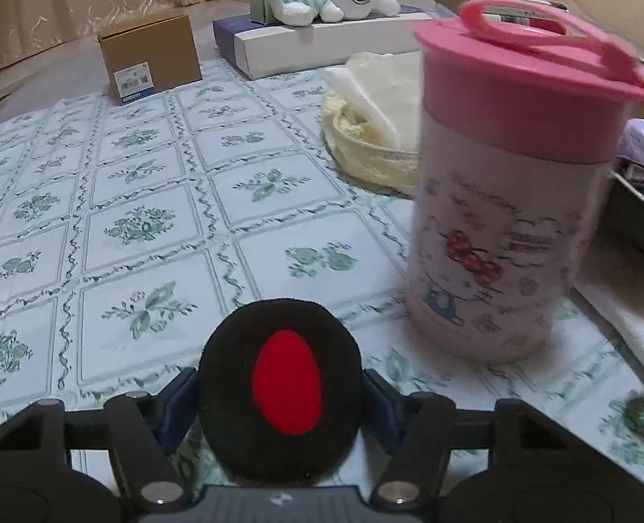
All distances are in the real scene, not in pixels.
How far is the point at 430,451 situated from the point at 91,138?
46.3cm

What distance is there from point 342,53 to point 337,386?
0.493 meters

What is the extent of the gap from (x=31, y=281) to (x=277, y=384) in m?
0.199

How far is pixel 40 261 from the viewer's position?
0.237 m

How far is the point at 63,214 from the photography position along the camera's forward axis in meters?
0.278

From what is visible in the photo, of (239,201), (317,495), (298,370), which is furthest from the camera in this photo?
(239,201)

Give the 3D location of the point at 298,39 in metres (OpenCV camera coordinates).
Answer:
(-0.025, -0.293, 0.475)

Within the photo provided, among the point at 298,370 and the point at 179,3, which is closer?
the point at 298,370

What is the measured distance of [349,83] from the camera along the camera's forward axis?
28.7 cm

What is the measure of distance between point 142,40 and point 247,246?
39.6 cm

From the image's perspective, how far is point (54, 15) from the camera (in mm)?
1369

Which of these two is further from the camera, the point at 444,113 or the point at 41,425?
the point at 444,113

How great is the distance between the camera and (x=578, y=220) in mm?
123

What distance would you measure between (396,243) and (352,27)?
0.398 meters

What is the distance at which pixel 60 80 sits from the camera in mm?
665

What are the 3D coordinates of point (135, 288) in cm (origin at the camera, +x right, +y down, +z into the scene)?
(-10.7, 1.5, 21.4)

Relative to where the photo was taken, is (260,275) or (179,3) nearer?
(260,275)

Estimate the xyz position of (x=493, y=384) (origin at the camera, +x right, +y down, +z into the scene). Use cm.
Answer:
(8.0, 5.5, 16.7)

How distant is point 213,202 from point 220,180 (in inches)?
1.18

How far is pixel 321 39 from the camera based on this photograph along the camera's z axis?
19.11 inches

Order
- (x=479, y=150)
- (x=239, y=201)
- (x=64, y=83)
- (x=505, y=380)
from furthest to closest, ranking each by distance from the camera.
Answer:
(x=64, y=83) > (x=239, y=201) > (x=505, y=380) > (x=479, y=150)

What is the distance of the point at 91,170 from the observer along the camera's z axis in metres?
0.330

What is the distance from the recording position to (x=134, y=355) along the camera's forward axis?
18.0 cm
